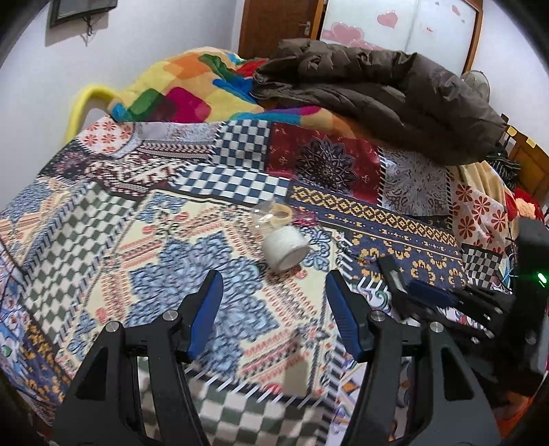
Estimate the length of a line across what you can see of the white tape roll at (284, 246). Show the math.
Physical span ≈ 3.5 cm
Opposite edges: (265, 258), (303, 237)
Apparent span = √((303 - 265)² + (258 - 237)²) = 43 px
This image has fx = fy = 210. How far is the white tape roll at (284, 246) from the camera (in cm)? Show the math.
Depth = focal length · physical span / apparent span = 210 · 3.5 / 43 = 17.1 cm
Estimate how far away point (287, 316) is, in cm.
15.7
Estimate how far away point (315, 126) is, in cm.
31.1
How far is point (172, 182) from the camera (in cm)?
25.0
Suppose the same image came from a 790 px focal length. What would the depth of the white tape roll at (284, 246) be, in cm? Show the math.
Depth = focal length · physical span / apparent span = 790 · 3.5 / 43 = 64.3 cm
